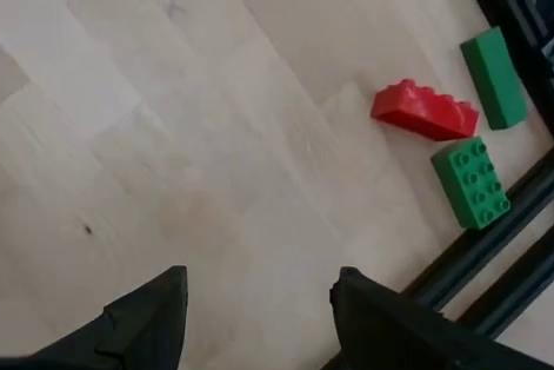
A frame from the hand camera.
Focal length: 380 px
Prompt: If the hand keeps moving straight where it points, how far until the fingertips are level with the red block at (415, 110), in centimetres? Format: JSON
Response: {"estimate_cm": 16.8}

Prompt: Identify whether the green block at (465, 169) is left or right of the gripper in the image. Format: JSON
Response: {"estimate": "right"}

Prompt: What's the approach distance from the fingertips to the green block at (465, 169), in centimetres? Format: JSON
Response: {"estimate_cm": 17.9}

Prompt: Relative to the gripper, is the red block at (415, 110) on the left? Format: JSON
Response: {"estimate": false}

